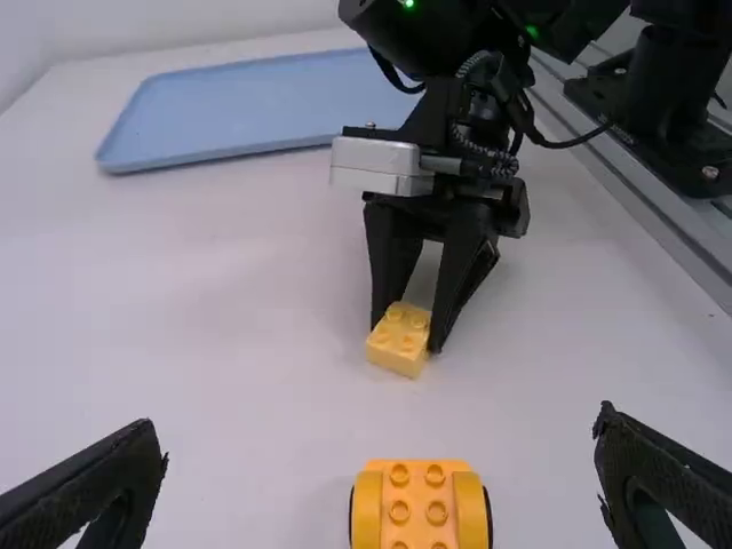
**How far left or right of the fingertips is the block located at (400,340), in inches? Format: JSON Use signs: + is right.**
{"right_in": 0.5}

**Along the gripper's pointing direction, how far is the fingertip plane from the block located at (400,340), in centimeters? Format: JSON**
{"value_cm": 14.8}

